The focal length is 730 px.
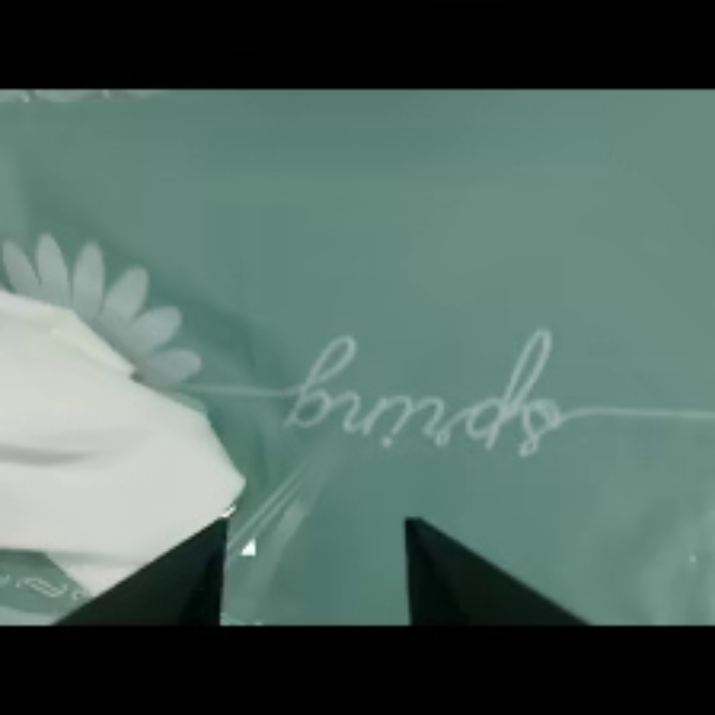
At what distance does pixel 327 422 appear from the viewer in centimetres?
28.8

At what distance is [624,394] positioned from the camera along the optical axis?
0.784 ft

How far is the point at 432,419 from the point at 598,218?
8.9cm

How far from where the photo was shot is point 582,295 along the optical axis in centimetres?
23.1

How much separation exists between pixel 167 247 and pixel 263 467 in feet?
0.32

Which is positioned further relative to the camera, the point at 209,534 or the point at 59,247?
the point at 59,247

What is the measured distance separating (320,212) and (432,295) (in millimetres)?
48

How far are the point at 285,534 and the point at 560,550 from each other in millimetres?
114

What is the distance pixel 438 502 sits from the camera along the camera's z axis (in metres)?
0.28

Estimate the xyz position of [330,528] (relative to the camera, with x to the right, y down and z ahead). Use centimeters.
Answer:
(0.8, 5.5, 30.6)

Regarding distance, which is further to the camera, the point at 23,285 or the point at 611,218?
the point at 23,285

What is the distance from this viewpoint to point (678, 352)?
228 mm

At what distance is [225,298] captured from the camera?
0.28 meters

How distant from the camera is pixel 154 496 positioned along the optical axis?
30.7 cm

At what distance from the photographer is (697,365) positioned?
227 mm

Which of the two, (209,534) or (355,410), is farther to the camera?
(355,410)

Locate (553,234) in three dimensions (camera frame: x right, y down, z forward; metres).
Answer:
(0.076, -0.051, 0.228)

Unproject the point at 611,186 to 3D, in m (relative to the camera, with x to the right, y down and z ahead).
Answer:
(0.089, -0.063, 0.218)

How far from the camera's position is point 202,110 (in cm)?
25.5

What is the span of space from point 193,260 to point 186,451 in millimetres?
77

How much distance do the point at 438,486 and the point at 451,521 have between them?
0.01 m
